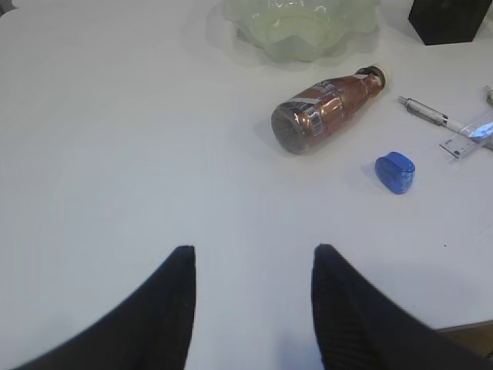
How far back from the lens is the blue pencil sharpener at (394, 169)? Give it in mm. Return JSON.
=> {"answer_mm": 380}
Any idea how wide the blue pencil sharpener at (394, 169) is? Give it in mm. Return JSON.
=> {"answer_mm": 39}
